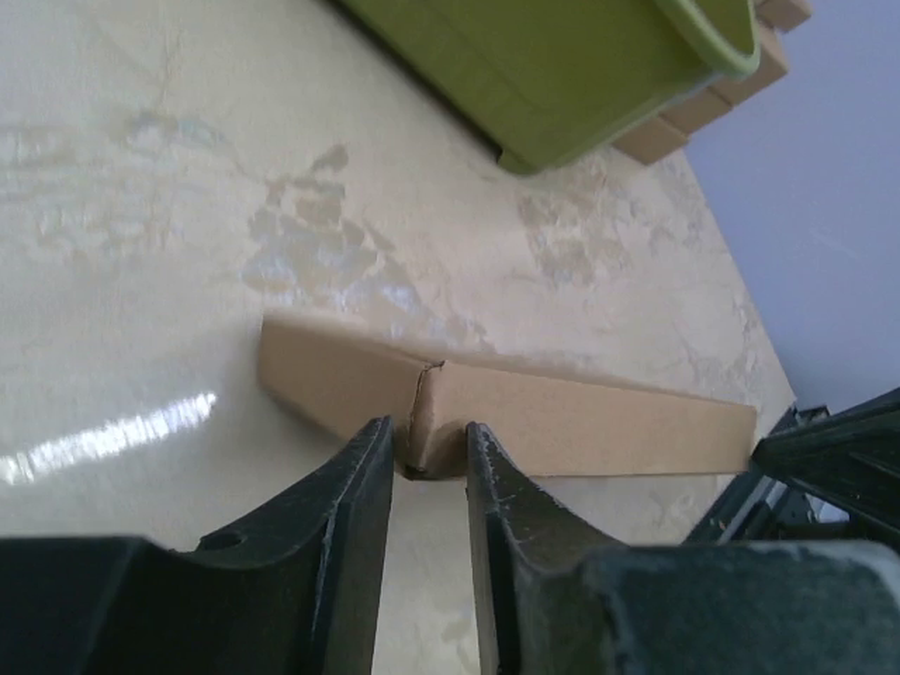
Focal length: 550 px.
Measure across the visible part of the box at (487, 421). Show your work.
Real size ≈ 22.4 cm
Edge pixels: (259, 378), (742, 470)
Apparent size = √((742 - 259)² + (470 - 378)²) = 492 px
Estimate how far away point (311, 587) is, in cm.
6.4
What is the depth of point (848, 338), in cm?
65.6
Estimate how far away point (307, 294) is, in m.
0.279
